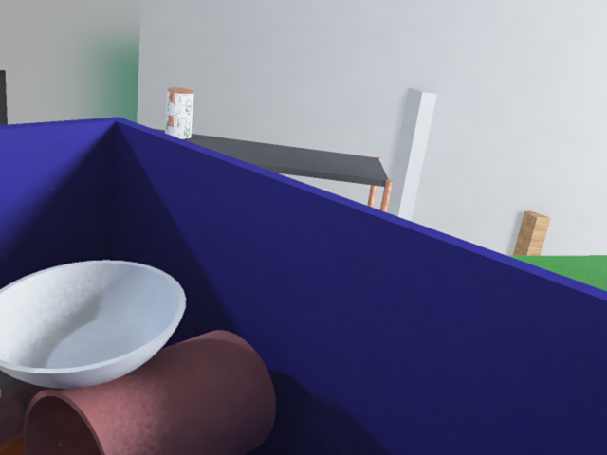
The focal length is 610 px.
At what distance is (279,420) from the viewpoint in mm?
382

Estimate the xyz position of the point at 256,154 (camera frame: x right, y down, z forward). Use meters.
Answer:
(-0.116, -0.179, 1.515)

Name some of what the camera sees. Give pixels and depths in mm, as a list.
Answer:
- mug (162, 406): 295 mm
- bowl (79, 322): 329 mm

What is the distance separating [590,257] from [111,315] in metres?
0.83

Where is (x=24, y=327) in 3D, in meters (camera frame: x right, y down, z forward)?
(-0.142, 0.051, 0.313)

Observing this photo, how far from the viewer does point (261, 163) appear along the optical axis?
1.45 m

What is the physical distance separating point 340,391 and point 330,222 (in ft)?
0.32

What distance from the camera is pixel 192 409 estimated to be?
1.000 feet

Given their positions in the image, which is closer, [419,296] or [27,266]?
[419,296]

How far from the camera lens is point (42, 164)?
0.40 meters

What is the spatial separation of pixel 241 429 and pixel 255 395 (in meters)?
0.02

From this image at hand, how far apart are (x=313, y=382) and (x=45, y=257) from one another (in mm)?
204

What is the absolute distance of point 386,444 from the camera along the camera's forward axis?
332 millimetres

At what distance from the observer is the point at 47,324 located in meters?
0.32

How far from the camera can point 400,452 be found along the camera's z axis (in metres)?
0.33

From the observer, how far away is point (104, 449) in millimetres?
266
